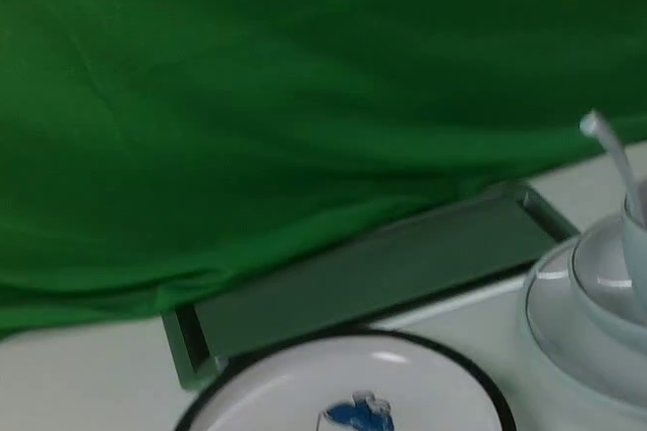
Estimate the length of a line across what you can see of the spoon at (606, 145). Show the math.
Real size ~ 5.8 cm
Edges: (587, 114), (639, 201)
Size in the image = sqrt((639 - 587)**2 + (201 - 114)**2) = 101 px
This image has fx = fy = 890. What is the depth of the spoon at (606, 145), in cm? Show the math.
Distance = focal length * real size / size in the image = 890 * 5.8 / 101 = 51.1 cm
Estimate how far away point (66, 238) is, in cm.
58.8
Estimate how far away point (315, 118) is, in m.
0.605
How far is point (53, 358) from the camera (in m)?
0.583
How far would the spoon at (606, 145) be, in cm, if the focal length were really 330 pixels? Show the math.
Distance = focal length * real size / size in the image = 330 * 5.8 / 101 = 19.0 cm
